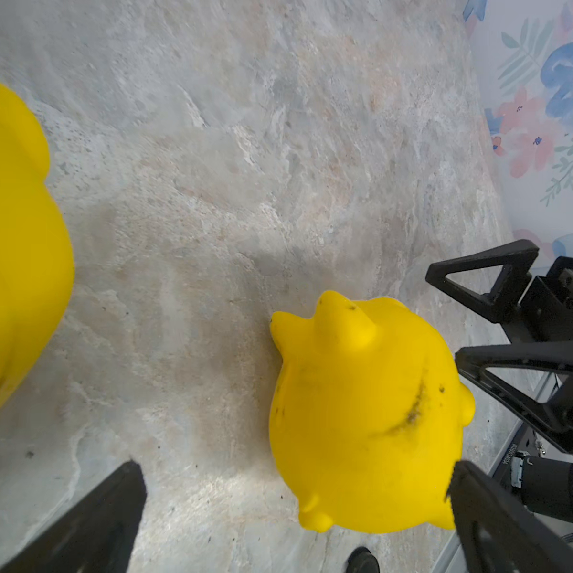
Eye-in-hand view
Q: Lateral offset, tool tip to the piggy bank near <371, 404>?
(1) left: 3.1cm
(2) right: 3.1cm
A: (2)
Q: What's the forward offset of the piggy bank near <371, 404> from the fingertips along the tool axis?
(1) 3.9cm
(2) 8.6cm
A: (1)
